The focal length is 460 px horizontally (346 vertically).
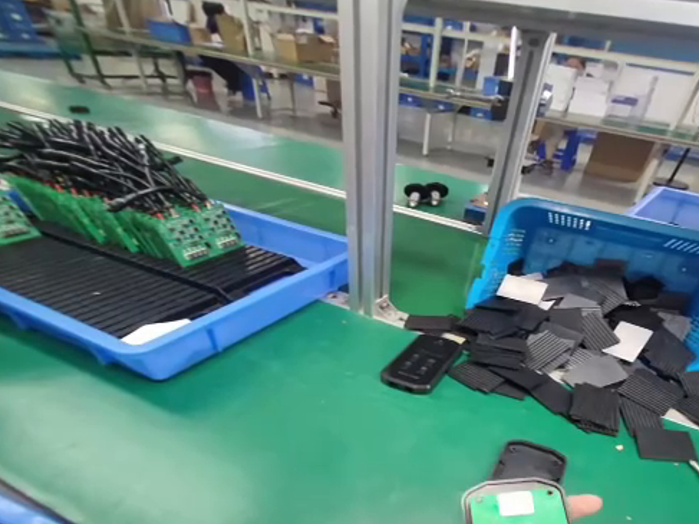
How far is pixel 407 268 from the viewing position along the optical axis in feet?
2.744

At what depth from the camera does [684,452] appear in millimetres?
378

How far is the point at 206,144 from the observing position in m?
5.756

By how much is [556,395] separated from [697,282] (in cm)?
33.5

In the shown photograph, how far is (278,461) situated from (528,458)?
0.781ft

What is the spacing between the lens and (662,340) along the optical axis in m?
0.525

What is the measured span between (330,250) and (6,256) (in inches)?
17.12

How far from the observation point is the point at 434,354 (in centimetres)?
54.0

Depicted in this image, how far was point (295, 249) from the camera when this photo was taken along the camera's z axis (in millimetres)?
810

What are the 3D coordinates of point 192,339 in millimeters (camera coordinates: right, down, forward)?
(-161, 113, 542)

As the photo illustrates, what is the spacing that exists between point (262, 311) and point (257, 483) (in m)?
0.268

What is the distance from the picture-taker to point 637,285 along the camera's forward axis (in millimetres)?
601

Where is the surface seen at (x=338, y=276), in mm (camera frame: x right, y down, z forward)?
(-13, 30, 691)

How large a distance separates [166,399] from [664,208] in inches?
39.19

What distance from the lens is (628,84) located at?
3.176 m

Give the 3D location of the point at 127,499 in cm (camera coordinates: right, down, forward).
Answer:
(-18.3, 26.6, 41.2)

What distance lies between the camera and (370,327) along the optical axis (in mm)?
628

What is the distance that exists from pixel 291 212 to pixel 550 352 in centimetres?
77.4
